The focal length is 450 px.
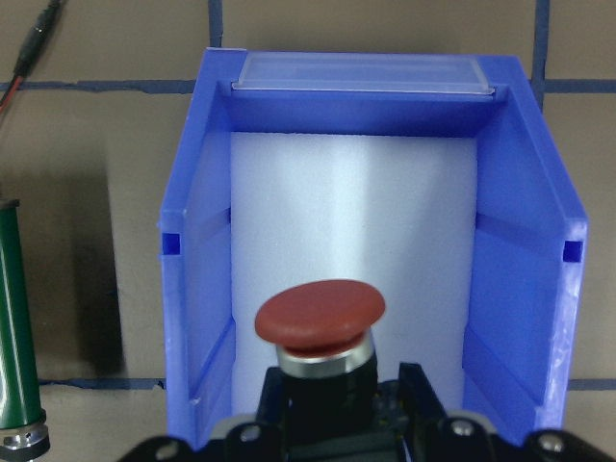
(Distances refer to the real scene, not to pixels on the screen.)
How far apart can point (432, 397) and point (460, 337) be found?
21.5 cm

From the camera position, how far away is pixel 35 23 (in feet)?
1.085

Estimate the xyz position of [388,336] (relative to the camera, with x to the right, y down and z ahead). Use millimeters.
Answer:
(58, 78, 332)

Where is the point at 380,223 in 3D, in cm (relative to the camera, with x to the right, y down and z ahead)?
(5.0, -0.5, 32.0)

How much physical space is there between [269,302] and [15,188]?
29.7 cm

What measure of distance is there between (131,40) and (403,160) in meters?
0.220

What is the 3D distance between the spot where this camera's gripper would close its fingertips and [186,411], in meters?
0.109

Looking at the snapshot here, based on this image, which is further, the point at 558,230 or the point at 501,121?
the point at 501,121

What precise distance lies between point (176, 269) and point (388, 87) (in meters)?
0.164

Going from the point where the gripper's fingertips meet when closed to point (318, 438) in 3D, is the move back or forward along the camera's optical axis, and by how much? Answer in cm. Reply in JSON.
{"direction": "back", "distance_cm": 2.9}

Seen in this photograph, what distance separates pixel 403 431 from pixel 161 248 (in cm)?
13.6

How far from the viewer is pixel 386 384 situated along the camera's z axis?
0.150 metres

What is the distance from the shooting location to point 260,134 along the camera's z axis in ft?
1.022

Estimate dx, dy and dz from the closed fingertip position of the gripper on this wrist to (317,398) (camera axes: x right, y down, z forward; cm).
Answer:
(-1.0, -0.7, -2.5)

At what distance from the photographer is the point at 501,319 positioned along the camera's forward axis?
0.910ft

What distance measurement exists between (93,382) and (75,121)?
21.3 centimetres

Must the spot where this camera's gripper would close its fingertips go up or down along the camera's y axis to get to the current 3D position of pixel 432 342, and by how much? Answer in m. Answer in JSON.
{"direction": "down", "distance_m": 0.025}

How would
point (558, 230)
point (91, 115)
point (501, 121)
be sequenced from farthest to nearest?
point (91, 115) → point (501, 121) → point (558, 230)

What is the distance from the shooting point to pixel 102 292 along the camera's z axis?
1.189ft

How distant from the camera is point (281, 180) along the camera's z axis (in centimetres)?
31.5

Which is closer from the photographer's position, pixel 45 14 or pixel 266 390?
pixel 266 390

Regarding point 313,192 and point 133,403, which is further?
point 133,403

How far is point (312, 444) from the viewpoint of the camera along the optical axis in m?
0.129

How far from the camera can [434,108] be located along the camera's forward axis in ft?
0.920

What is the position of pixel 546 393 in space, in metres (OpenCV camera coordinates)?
(0.121, 0.083, 0.229)

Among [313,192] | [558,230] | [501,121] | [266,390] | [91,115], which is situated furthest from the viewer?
[91,115]

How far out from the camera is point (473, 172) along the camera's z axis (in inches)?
12.35
